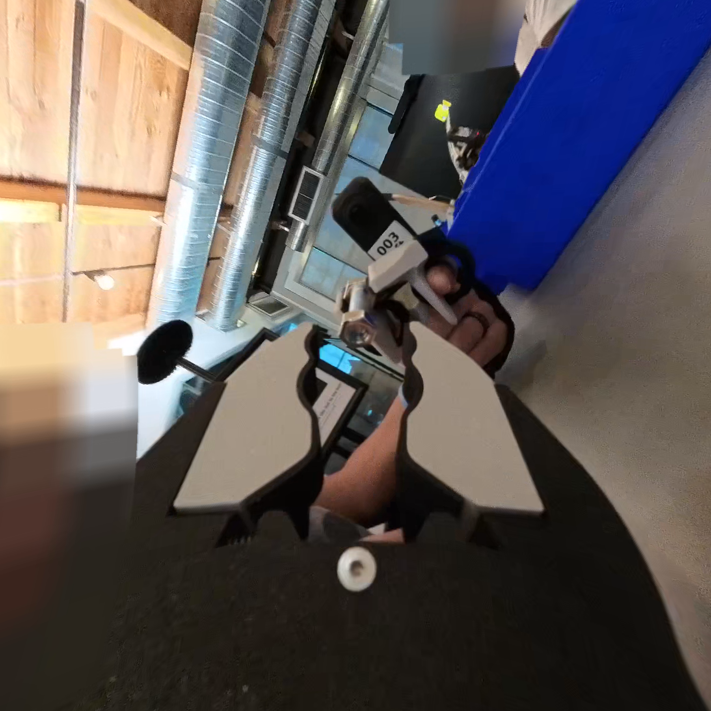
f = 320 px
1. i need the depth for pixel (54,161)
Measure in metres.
about 2.261 m
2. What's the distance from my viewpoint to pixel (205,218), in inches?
about 114.5 in
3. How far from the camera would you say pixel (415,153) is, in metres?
about 3.469 m
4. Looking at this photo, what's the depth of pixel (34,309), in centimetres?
about 268.7 cm
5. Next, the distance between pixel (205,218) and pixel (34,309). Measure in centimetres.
about 157.6 cm
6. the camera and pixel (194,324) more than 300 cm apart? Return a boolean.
true
